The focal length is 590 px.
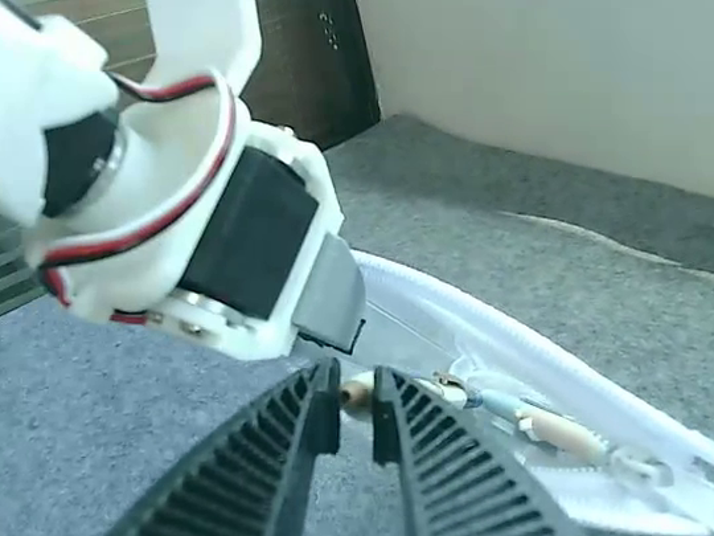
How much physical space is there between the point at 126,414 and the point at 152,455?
0.05 m

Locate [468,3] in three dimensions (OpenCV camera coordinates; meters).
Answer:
(0.107, -0.253, 0.563)

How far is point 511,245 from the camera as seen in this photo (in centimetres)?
46.3

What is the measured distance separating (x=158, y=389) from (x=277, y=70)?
0.39m

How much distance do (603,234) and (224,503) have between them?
41.4 centimetres

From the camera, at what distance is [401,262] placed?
1.573 feet

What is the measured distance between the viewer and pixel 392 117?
0.74m

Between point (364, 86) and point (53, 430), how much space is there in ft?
1.67

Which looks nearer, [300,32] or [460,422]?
[460,422]

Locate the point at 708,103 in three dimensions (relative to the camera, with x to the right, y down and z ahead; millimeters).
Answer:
(259, -121, 425)

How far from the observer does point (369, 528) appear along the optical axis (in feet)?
0.98

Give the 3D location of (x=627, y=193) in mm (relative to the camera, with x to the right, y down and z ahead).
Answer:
(224, -61, 482)

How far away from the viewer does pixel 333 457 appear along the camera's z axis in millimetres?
339

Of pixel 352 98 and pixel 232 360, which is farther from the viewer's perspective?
pixel 352 98

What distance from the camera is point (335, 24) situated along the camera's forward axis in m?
0.68

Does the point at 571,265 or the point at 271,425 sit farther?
the point at 571,265

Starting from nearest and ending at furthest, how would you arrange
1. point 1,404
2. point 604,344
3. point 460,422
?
1. point 460,422
2. point 604,344
3. point 1,404

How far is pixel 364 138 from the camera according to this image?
27.56 inches

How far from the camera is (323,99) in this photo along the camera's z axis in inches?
28.11

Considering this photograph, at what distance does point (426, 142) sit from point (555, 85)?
167 mm

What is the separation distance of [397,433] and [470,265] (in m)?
0.35

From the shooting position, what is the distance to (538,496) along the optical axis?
0.286 ft

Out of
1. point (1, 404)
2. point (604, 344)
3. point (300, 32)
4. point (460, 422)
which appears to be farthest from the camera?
point (300, 32)
